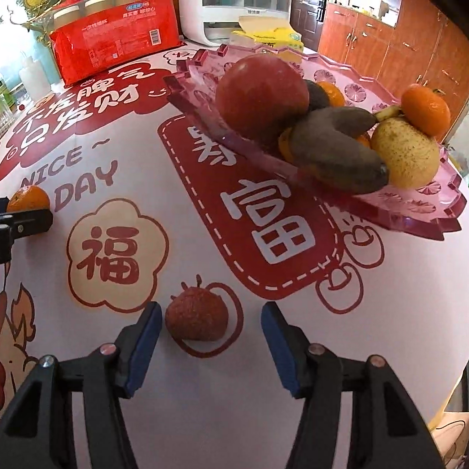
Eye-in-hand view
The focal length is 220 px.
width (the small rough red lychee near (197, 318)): 32 millimeters
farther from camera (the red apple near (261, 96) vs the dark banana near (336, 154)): the red apple
